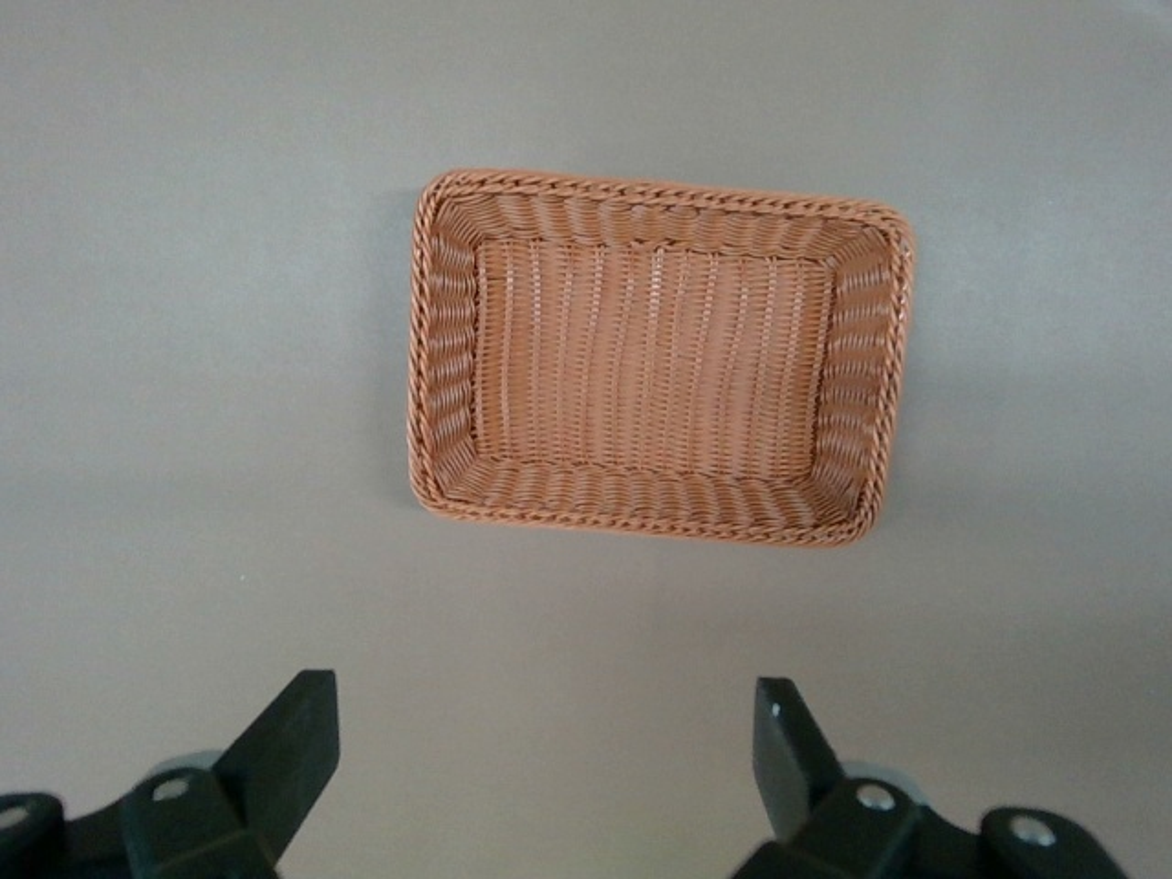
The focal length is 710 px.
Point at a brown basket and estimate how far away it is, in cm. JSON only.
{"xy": [656, 358], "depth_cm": 55.5}
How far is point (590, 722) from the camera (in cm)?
61.3
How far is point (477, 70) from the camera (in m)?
0.520
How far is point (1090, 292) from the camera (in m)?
0.550
